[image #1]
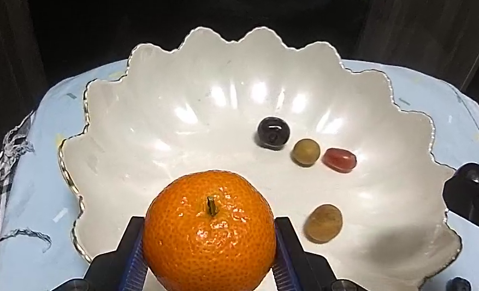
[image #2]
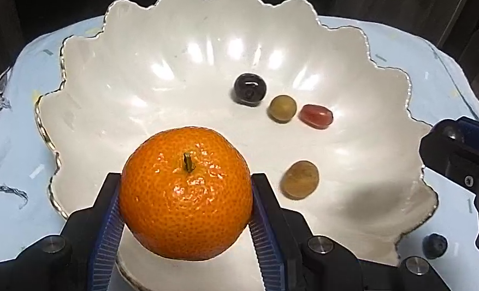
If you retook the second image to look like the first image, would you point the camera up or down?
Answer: up
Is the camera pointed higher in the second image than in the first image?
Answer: no
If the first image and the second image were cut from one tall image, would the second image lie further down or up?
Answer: down
